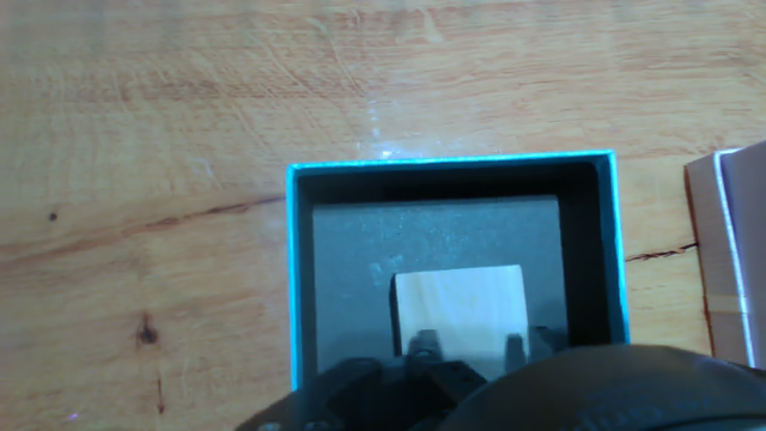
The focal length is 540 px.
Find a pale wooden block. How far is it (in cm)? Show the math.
Location: (467, 303)
Endpoints: (400, 328), (527, 319)
Apparent size = √((527 − 400)² + (328 − 319)²) = 127 px
True size ≈ 5.7 cm
Distance = focal length × true size ÷ apparent size = 540 × 5.7 ÷ 127 = 24.2 cm
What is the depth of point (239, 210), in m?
0.312
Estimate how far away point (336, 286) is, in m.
0.302
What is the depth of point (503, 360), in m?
0.238
